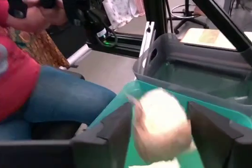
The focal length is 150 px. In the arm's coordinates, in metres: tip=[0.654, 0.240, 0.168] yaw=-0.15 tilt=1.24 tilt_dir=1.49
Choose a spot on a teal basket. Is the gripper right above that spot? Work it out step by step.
Teal basket: at (236, 117)
Where the gripper would land: (157, 110)
Error right in the image ~ 0.095 m
Error up in the image ~ 0.049 m (measured in the arm's xy plane; from this camera angle, the point appears below the landing spot)
Image right, in the arm's axes = (cos(yaw), sin(yaw)) = (cos(-0.15), sin(-0.15)) = (0.989, -0.149)
Image up, in the arm's axes = (-sin(yaw), cos(yaw)) = (0.149, 0.989)
Move = error right * image right + error up * image up = 0.095 * (0.989, -0.149) + 0.049 * (0.149, 0.989) = (0.101, 0.034) m
Goal = tip + move = (0.654, 0.240) + (0.101, 0.034) = (0.755, 0.274) m
Distance to move = sqrt(0.101**2 + 0.034**2) = 0.107 m
Lined up (within 0.02 m)? 0.107 >= 0.02, so no
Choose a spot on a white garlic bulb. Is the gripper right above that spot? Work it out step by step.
White garlic bulb: at (159, 123)
Where the gripper would land: (157, 110)
Error right in the image ~ 0.001 m
Error up in the image ~ -0.014 m
Image right, in the arm's axes = (cos(yaw), sin(yaw)) = (cos(-0.15), sin(-0.15)) = (0.989, -0.149)
Image up, in the arm's axes = (-sin(yaw), cos(yaw)) = (0.149, 0.989)
Move = error right * image right + error up * image up = 0.001 * (0.989, -0.149) + (-0.014) * (0.149, 0.989) = (-0.001, -0.014) m
Goal = tip + move = (0.654, 0.240) + (-0.001, -0.014) = (0.653, 0.226) m
Distance to move = sqrt((-0.001)**2 + (-0.014)**2) = 0.014 m
Lined up (within 0.02 m)? 0.014 < 0.02, so yes
